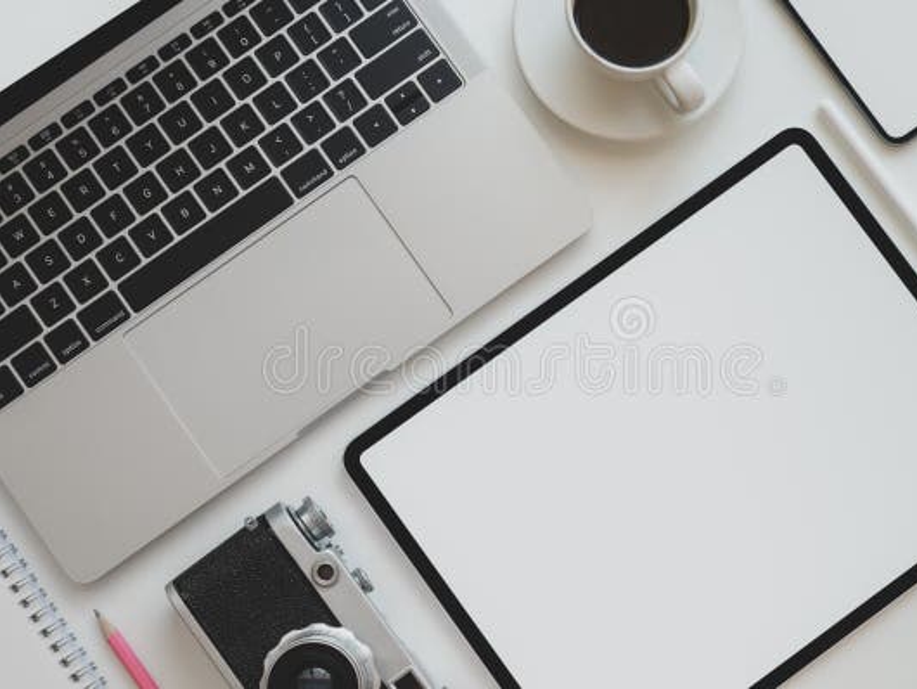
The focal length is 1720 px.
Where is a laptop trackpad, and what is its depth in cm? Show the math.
Pixel: (289, 328)
Opposite edges: (172, 407), (403, 248)
Size in the image = sqrt((403 - 172)^2 + (407 - 248)^2) = 280 px
Real size: about 13.4 cm
Distance from the camera = focal length * real size / size in the image = 1720 * 13.4 / 280 = 82.3 cm
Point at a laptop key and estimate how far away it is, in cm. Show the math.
Pixel: (206, 244)
Opposite edges: (125, 300), (284, 189)
Size in the image = sqrt((284 - 125)^2 + (300 - 189)^2) = 194 px
Real size: about 9.2 cm
Distance from the camera = focal length * real size / size in the image = 1720 * 9.2 / 194 = 81.6 cm
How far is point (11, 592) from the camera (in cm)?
82.8
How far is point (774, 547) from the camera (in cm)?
83.6
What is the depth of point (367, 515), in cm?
84.1
